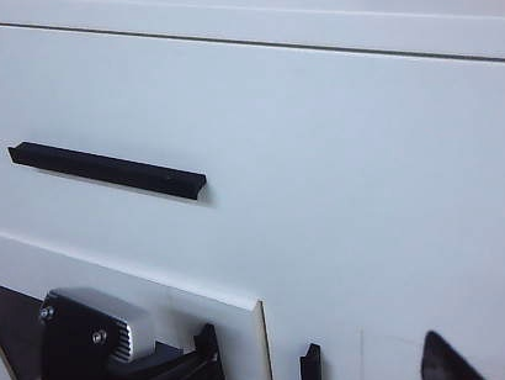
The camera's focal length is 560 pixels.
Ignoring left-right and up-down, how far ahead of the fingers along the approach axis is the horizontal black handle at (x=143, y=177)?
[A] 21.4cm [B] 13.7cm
[A] 21.4cm
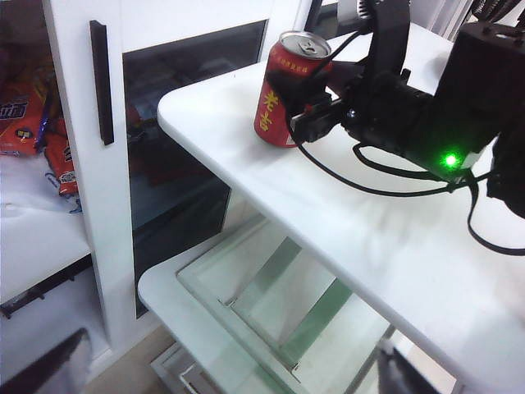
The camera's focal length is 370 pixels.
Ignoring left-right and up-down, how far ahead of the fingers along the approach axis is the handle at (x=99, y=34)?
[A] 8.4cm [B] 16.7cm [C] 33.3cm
[C] 33.3cm
